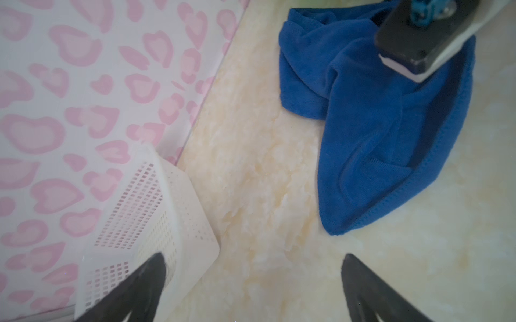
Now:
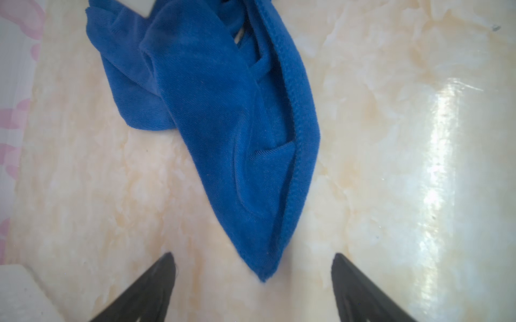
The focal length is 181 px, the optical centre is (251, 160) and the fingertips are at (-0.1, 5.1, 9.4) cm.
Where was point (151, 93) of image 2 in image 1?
[311, 90]
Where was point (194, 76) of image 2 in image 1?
[358, 91]
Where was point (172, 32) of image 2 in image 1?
[355, 59]
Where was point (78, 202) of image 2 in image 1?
[231, 149]
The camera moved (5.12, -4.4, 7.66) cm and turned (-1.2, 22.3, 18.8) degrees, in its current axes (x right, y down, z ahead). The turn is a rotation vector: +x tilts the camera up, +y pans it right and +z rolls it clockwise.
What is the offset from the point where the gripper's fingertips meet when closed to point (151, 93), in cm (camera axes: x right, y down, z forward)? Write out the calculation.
Same point in image 1: (311, 90)
Lens distortion: small
Corrected for the turn = (311, 90) rotated by (1.2, -22.3, -18.8) degrees = (214, 84)
Shift in x = 214 - 151 = 63 px
Pixels from centre = 214 - 251 = -37 px
Depth = (focal length * move right - pixels from centre * move ahead) / shift = (181 * 5.12 - (-37) * 7.66) / 63 = (926.72 - (-283.42)) / 63 = 1210.14 / 63 = 19.2 cm
Right of the camera ≈ -10.6 cm
Down from the camera ≈ -6.7 cm
Offset = (right, down, depth) - fingertips = (-10.6, -6.7, 19.2) - (-0.1, 5.1, 9.4) = (-10.5, -11.8, 9.8) cm
If I closed now, would that point be between the fingertips? no
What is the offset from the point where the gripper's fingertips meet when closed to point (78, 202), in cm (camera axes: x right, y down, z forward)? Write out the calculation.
Same point in image 1: (231, 149)
Lens distortion: small
Corrected for the turn = (231, 149) rotated by (1.2, -22.3, -18.8) degrees = (150, 164)
Shift in x = 150 - 78 = 72 px
Pixels from centre = 150 - 251 = -101 px
Depth = (focal length * move right - pixels from centre * move ahead) / shift = (181 * 5.12 - (-101) * 7.66) / 72 = (926.72 - (-773.66)) / 72 = 1700.38 / 72 = 23.6 cm
Right of the camera ≈ -22.6 cm
Down from the camera ≈ 5.2 cm
Offset = (right, down, depth) - fingertips = (-22.6, 5.2, 23.6) - (-0.1, 5.1, 9.4) = (-22.5, 0.1, 14.2) cm
If I closed now, would that point be between the fingertips? no
